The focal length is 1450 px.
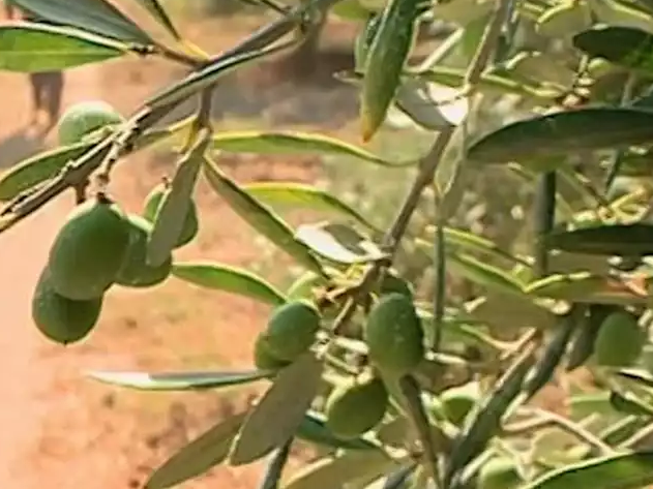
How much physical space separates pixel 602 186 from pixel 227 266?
0.75ft

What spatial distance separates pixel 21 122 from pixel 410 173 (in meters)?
1.53

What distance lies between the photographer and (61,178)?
0.33 metres

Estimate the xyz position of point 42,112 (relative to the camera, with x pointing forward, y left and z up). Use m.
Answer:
(3.35, 0.66, 0.31)

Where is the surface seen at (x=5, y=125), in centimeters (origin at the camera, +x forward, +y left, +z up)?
(337, 75, 28)

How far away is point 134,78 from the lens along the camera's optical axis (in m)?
3.61

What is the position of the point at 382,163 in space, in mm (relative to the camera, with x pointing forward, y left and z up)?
(587, -23, 33)

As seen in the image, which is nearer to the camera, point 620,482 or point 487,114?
point 620,482

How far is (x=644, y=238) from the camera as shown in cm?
49

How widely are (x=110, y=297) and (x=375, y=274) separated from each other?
193 centimetres

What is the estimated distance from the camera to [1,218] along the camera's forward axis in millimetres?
329

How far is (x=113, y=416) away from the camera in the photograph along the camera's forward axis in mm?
1753

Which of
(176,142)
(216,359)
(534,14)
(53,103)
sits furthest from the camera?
(53,103)

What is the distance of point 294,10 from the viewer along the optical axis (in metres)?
0.38

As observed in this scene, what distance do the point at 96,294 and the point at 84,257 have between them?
0.04 feet

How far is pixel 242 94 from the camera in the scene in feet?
17.5

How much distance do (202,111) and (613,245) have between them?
18 centimetres

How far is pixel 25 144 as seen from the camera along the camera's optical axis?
9.75 ft

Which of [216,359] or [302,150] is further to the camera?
[216,359]

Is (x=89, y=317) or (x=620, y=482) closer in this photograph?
(x=89, y=317)

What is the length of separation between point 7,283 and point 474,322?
1.57 m

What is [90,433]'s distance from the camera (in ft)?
5.36

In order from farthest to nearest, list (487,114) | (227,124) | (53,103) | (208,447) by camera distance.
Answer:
(227,124) → (53,103) → (487,114) → (208,447)
